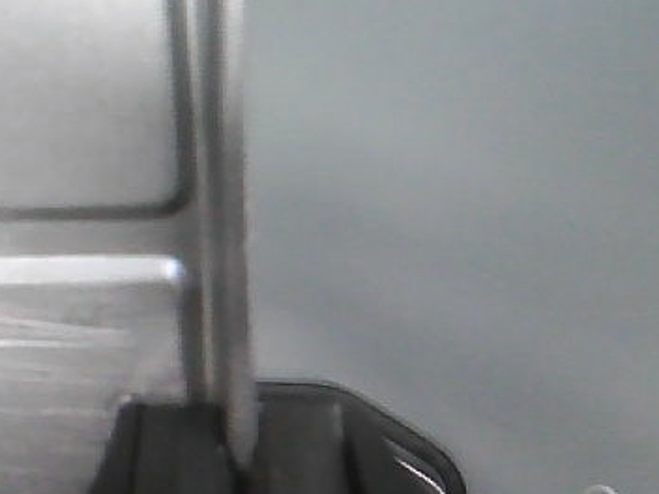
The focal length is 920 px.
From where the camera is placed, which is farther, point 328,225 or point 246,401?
point 328,225

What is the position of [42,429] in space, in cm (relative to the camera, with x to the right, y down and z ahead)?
(-3.9, 2.5, 12.4)

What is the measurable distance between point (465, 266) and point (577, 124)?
0.19m

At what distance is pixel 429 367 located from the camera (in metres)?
1.02

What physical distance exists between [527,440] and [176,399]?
0.93 meters

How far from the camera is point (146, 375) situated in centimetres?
12.3

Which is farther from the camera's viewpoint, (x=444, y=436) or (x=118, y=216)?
(x=444, y=436)

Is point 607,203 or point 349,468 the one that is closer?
point 349,468

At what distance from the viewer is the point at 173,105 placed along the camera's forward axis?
0.369 ft

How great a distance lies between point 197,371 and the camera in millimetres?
121

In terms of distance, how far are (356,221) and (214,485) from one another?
895 mm

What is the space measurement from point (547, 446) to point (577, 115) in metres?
0.35

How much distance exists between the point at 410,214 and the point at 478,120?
0.12 metres

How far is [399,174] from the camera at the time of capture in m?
0.98

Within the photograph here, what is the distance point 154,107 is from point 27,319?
0.03m

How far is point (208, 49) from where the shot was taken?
0.11 metres

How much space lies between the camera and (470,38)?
3.202 ft

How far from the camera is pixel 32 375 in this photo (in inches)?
4.81

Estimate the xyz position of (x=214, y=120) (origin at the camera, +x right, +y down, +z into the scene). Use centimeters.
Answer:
(-1.4, -1.6, 11.2)

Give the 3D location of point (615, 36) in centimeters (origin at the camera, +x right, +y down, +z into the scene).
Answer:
(29.3, -21.9, 99.0)

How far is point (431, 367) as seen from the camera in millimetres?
1017
